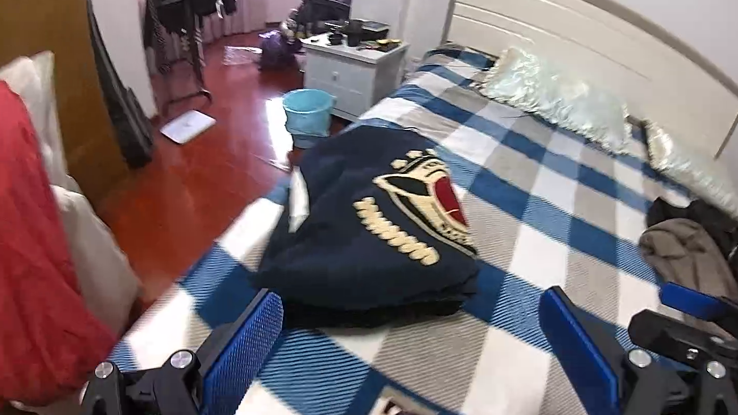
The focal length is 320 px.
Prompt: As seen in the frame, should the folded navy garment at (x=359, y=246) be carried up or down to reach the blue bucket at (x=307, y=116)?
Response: Up.

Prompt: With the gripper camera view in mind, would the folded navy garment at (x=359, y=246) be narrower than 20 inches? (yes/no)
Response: Yes.

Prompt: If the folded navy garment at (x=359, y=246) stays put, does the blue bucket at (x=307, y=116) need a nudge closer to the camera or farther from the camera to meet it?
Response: Closer.

